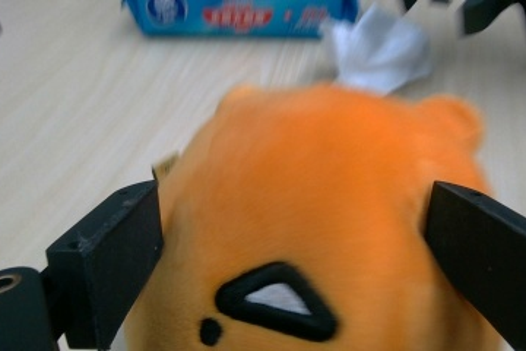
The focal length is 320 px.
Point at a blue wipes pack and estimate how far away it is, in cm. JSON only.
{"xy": [231, 18], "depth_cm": 27.8}
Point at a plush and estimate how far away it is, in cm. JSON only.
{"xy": [297, 268], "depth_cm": 8.8}
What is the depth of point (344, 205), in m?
0.095
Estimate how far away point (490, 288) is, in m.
0.073
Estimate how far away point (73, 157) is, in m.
0.216
